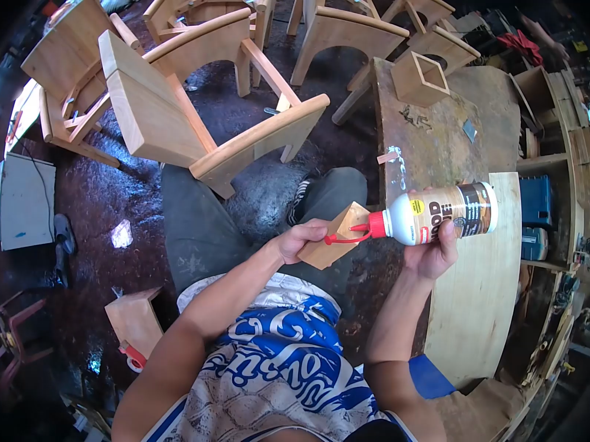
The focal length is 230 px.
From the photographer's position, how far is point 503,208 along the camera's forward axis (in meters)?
0.939

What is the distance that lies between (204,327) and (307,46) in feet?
3.374

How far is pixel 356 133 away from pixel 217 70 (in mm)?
872

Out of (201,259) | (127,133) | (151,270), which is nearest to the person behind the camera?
(127,133)

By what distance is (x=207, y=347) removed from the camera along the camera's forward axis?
0.356 metres

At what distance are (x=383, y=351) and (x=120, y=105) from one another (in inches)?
24.32

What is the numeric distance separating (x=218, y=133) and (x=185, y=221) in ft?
2.405

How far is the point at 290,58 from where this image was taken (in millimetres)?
1102

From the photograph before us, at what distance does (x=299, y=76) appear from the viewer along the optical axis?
39.78 inches

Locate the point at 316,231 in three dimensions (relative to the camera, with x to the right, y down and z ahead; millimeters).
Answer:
(32, 16, 342)

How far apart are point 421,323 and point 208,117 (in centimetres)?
184.5

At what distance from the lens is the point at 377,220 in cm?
28.6

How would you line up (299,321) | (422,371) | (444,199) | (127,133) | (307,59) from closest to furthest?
(444,199) < (127,133) < (299,321) < (307,59) < (422,371)

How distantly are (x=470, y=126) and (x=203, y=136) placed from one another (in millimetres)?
1037

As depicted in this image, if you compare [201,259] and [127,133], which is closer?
[127,133]

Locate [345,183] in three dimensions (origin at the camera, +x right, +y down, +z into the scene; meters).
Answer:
(0.124, -0.093, 0.540)

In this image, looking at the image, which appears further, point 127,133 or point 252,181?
point 252,181

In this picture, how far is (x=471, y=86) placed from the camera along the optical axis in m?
1.035

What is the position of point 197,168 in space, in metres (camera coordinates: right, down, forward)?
(-0.213, -0.117, 0.456)

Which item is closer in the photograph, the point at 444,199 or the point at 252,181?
the point at 444,199

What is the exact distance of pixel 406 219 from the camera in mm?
251

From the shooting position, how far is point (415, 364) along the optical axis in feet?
3.996

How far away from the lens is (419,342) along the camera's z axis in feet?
4.186
